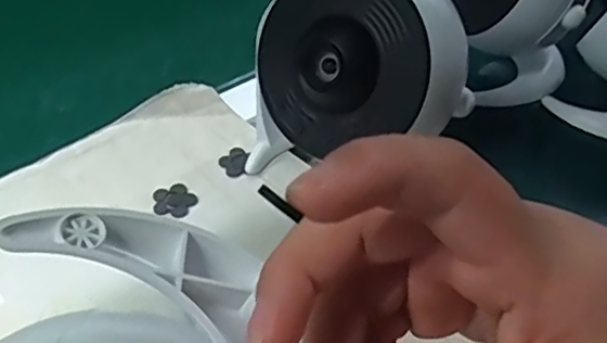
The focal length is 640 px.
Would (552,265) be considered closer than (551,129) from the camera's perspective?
Yes

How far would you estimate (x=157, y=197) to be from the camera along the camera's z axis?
1.286ft

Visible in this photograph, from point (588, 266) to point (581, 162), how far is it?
0.320 metres

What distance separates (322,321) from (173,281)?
42 millimetres

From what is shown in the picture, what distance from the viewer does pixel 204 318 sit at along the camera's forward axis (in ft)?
0.558

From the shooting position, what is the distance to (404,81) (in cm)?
32.5

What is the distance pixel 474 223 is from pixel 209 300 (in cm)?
7.9

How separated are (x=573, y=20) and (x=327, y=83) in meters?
0.191

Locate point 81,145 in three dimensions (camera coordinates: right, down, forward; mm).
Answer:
(-146, -17, 425)

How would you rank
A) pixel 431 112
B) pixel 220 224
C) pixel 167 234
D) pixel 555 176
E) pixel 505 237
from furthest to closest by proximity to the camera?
pixel 555 176
pixel 220 224
pixel 431 112
pixel 167 234
pixel 505 237

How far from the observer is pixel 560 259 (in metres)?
0.146

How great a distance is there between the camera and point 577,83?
1.581ft

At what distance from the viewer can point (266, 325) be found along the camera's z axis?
0.147 m

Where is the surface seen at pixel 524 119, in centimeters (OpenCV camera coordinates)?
(15.8, -3.7, 46.2)

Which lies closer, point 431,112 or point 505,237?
point 505,237

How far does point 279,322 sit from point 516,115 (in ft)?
1.191

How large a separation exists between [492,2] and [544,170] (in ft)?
0.395

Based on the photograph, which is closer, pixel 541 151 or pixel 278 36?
pixel 278 36

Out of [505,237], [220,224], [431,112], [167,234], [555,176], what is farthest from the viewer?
[555,176]

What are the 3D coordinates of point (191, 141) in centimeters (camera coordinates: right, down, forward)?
(-7.5, -2.0, 42.8)

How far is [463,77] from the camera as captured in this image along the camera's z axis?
0.342 m

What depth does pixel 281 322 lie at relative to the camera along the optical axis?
0.147 m

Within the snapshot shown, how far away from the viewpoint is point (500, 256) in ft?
0.467
